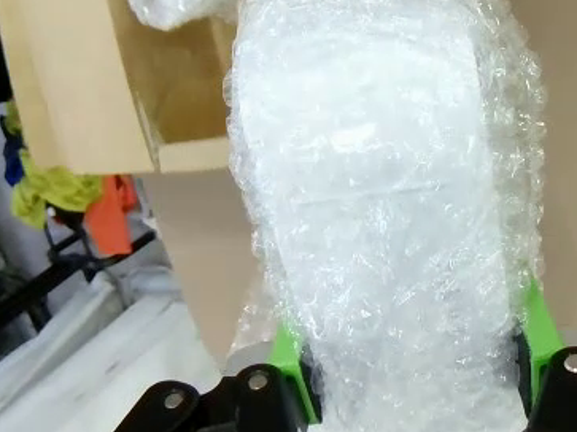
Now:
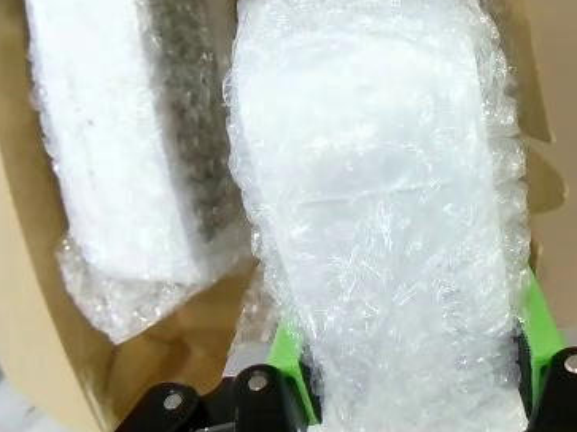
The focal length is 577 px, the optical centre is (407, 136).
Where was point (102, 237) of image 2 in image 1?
out of view
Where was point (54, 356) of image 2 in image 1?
[116, 85]
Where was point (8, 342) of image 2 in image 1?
[78, 113]
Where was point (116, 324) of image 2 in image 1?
[168, 16]
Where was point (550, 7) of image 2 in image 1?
out of view
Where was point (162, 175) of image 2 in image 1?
out of view
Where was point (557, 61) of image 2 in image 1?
out of view
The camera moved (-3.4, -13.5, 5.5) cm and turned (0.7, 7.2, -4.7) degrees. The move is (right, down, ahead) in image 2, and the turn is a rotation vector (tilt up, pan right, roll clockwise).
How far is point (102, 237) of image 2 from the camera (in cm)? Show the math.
In image 1: out of view, so can't triangulate
Estimated depth ≈ 18.5 cm
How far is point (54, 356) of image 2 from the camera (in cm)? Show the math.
In image 1: (116, 85)
Lens distortion: too large to triangulate
Estimated depth ≈ 20.8 cm
